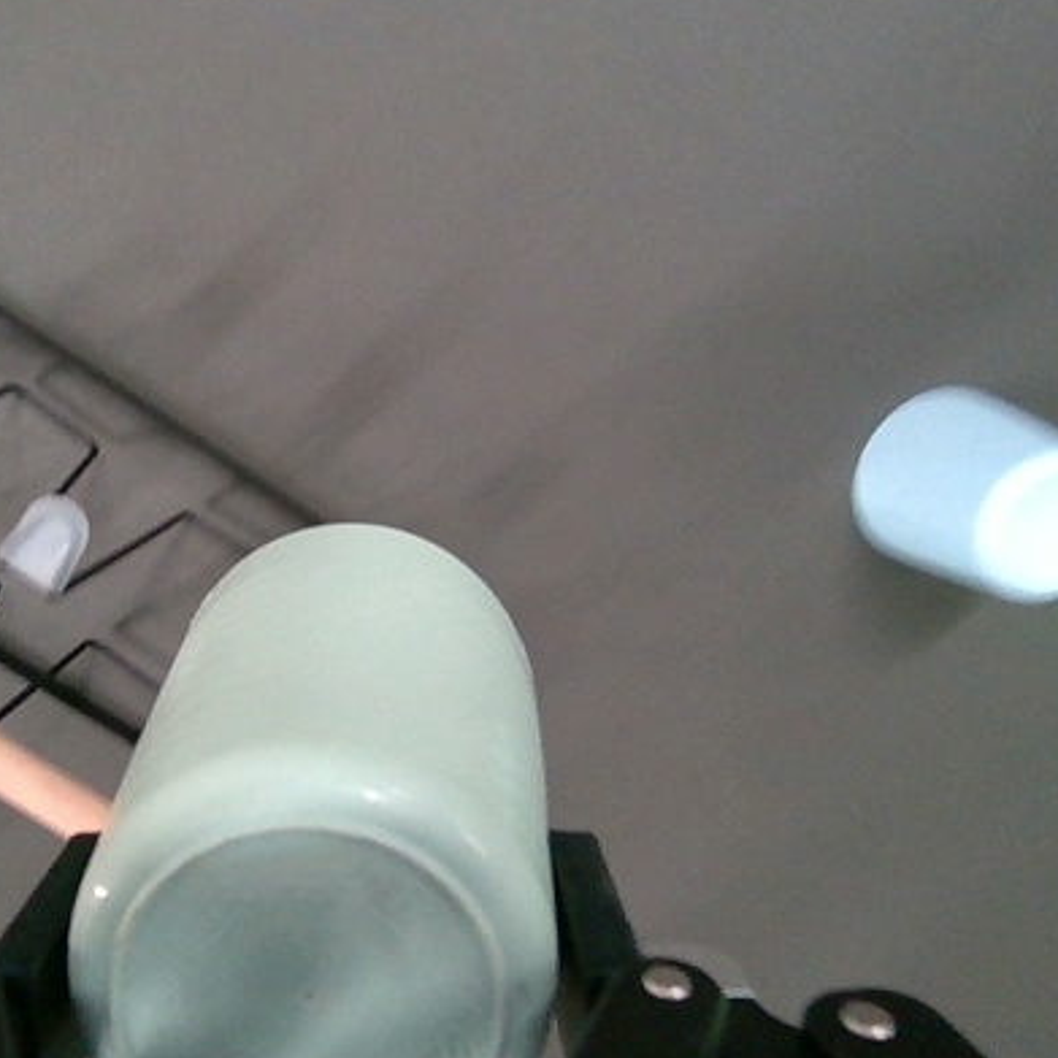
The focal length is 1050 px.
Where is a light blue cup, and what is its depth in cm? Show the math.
Position in the image: (991, 499)
Opposite edges: (956, 583), (1029, 412)
Apparent size = √((1029 - 956)² + (583 - 412)²) = 186 px
True size ≈ 7.3 cm
Depth = focal length × true size / apparent size = 1050 × 7.3 / 186 = 41.2 cm
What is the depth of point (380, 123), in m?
0.410
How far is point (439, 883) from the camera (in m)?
0.115
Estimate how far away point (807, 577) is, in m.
0.469
